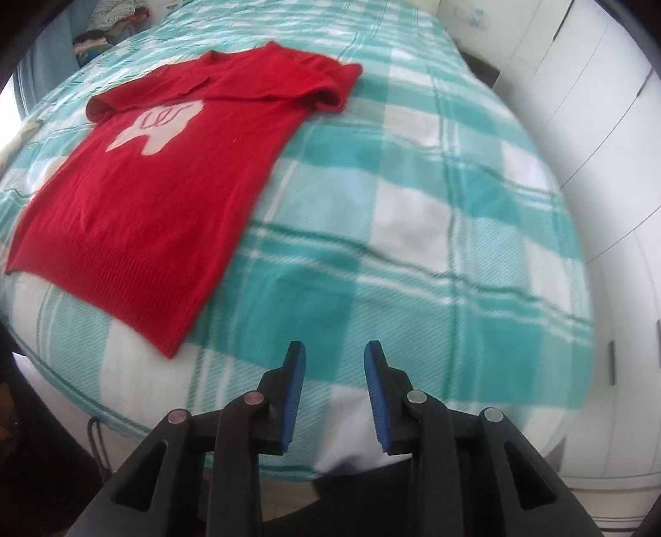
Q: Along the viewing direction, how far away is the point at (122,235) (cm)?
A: ~15.6 cm
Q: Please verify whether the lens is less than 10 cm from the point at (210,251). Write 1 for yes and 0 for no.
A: 0
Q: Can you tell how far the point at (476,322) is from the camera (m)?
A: ~0.168 m
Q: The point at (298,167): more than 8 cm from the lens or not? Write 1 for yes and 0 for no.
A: 1
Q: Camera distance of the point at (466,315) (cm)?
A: ~17.1 cm
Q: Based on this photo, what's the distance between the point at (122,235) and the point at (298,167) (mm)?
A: ~160 mm
